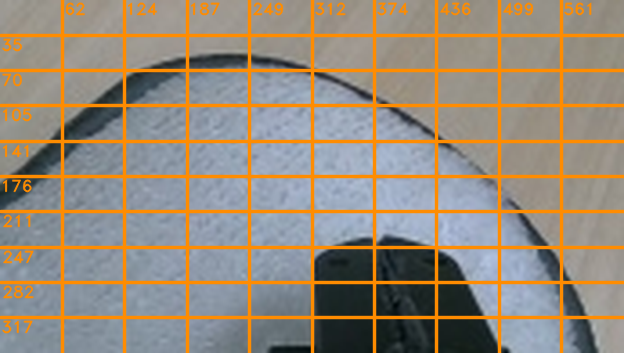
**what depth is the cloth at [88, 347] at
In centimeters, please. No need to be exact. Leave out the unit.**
12

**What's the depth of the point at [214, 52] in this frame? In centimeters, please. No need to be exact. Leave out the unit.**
16

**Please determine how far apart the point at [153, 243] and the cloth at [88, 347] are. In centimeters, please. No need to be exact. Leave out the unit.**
2

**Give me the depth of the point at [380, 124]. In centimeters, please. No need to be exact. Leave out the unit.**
15

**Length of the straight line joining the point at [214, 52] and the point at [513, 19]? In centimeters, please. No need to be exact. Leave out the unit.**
7

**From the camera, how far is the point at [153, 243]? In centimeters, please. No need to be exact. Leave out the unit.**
13

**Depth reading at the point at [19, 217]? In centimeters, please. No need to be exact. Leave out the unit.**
13

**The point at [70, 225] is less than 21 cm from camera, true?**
Yes.

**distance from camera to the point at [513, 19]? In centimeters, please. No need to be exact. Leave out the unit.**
18

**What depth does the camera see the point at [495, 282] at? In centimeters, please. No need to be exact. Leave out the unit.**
13

